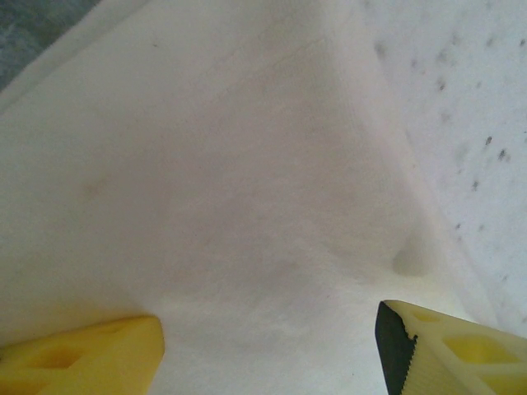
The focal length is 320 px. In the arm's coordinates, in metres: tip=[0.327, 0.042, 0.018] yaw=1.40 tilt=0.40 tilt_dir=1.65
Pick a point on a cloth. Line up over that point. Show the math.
Cloth: pixel (211, 174)
Going straight down, the gripper lands at: (254, 302)
Error right in the picture ≈ -0.009 m
Error up in the picture ≈ 0.043 m
Picture right, in the arm's axes = (cos(yaw), sin(yaw)) = (cos(1.40), sin(1.40)) = (0.170, 0.985)
Picture up, in the arm's axes = (-sin(yaw), cos(yaw)) = (-0.985, 0.170)
Move = error right * picture right + error up * picture up = -0.009 * (0.170, 0.985) + 0.043 * (-0.985, 0.170) = (-0.044, -0.002) m
New position = tip + move = (0.327, 0.042) + (-0.044, -0.002) = (0.283, 0.040) m
Length of the move = sqrt((-0.044)^2 + (-0.002)^2) = 0.044 m
Lined up before the move (within 0.02 m)? 0.044 >= 0.02, so no
